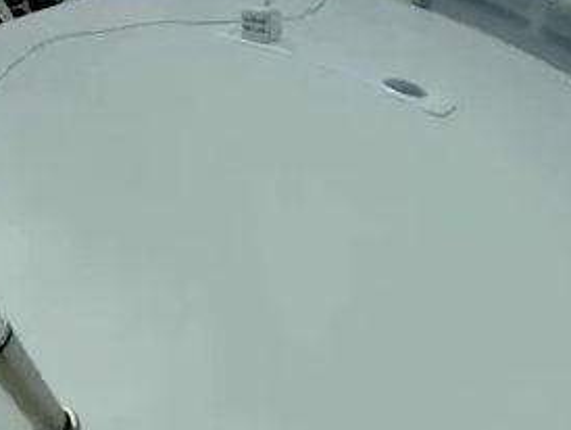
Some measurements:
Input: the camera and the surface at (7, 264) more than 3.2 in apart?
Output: Yes.
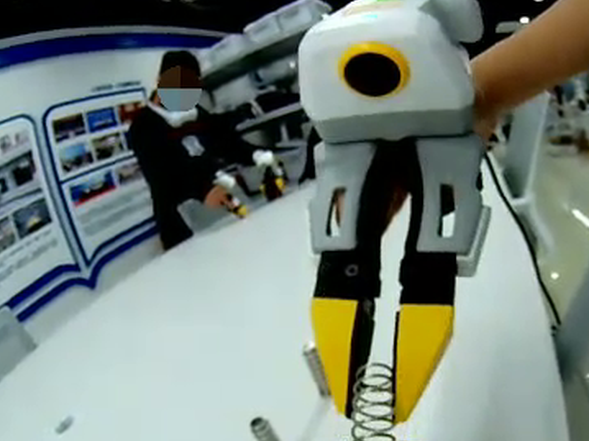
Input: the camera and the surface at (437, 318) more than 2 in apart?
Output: Yes.
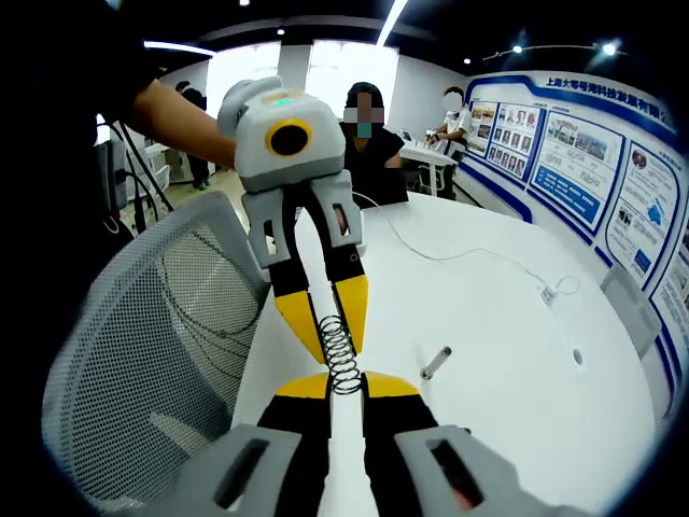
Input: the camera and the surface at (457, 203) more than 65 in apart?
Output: No.
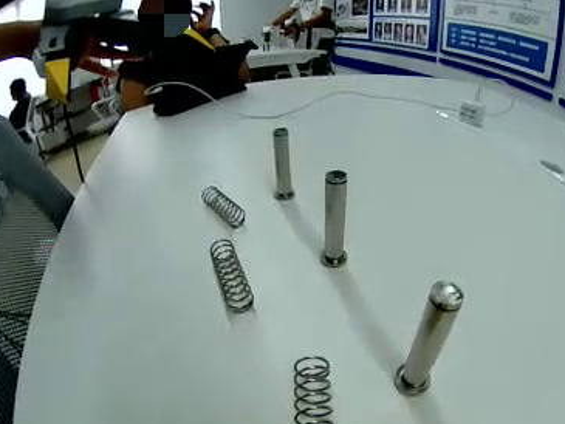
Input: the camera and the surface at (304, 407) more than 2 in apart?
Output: Yes.
